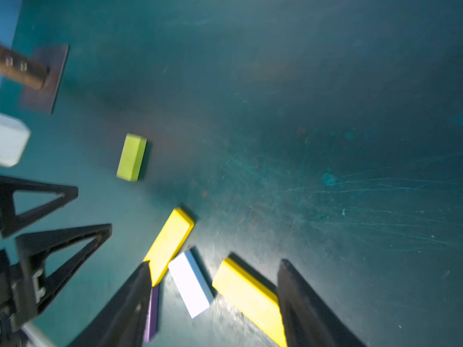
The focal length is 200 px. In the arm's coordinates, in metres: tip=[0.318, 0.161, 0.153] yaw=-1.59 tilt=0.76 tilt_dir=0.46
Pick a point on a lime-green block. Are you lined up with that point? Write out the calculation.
Lime-green block: pixel (134, 146)
Spot straight below the gripper: (260, 238)
Error right in the image ≈ -0.178 m
Error up in the image ≈ 0.114 m
Image right, in the arm's axes = (cos(yaw), sin(yaw)) = (cos(-1.59), sin(-1.59)) = (-0.019, -1.000)
Image up, in the arm's axes = (-sin(yaw), cos(yaw)) = (1.000, -0.019)
Move = error right · image right + error up · image up = -0.178 · (-0.019, -1.000) + 0.114 · (1.000, -0.019) = (0.117, 0.176) m
New position = tip + move = (0.318, 0.161) + (0.117, 0.176) = (0.435, 0.337) m
Distance to move = √(0.117² + 0.176²) = 0.211 m
Lined up (within 0.02 m)? 0.211 ≥ 0.02, so no
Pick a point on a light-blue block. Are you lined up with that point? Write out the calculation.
Light-blue block: pixel (191, 284)
Spot straight below the gripper: (260, 238)
Error right in the image ≈ -0.084 m
Error up in the image ≈ -0.055 m
Image right, in the arm's axes = (cos(yaw), sin(yaw)) = (cos(-1.59), sin(-1.59)) = (-0.019, -1.000)
Image up, in the arm's axes = (-sin(yaw), cos(yaw)) = (1.000, -0.019)
Move = error right · image right + error up · image up = -0.084 · (-0.019, -1.000) + (-0.055) · (1.000, -0.019) = (-0.053, 0.085) m
New position = tip + move = (0.318, 0.161) + (-0.053, 0.085) = (0.265, 0.246) m
Distance to move = √((-0.053)² + 0.085²) = 0.100 m
Lined up (within 0.02 m)? 0.100 ≥ 0.02, so no
